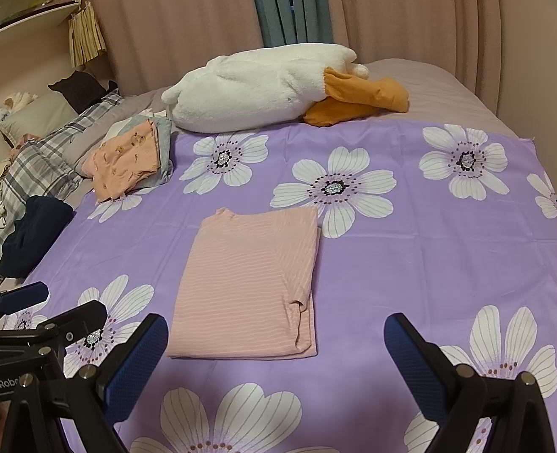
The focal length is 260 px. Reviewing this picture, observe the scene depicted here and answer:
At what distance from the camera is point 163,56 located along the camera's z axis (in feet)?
3.923

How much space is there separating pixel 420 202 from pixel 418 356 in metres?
0.418

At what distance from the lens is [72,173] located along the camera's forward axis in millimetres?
843

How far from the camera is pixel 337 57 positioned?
0.515 metres

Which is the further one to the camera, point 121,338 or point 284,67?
point 284,67

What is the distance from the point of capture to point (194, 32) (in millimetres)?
1089

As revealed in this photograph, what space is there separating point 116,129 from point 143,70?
2.785ft

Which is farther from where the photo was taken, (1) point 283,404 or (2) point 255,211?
(2) point 255,211

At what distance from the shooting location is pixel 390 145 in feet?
1.678

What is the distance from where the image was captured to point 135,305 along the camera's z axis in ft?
1.205

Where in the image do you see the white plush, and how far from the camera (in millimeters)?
(261, 88), 532 millimeters

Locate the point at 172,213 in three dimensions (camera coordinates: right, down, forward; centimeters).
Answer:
(-23.3, -3.1, 53.8)

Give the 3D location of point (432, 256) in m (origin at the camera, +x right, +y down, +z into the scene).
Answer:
(0.229, 0.042, 0.336)

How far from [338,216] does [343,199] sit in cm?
4.8

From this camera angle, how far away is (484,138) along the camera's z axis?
1.470 ft

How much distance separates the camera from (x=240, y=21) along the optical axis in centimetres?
102.1

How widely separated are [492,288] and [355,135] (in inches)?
16.33

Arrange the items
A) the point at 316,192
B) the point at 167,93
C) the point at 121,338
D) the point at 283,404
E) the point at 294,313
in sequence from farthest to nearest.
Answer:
the point at 167,93, the point at 316,192, the point at 121,338, the point at 294,313, the point at 283,404
